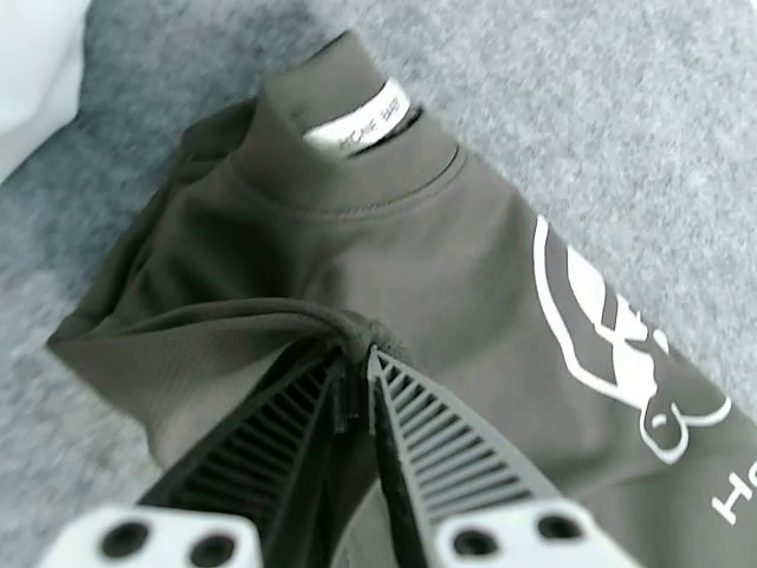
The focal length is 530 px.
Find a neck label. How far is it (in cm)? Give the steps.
Position in the image: (355, 117)
Opposite edges: (353, 111), (374, 144)
Size in pixels = √((374 - 353)² + (144 - 111)²) = 39 px
Physical size ≈ 1.1 cm
Depth = focal length · physical size / size in pixels = 530 · 1.1 / 39 = 14.9 cm
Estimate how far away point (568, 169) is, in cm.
22.8
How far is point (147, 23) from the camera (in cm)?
16.7
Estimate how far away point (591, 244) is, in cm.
22.9
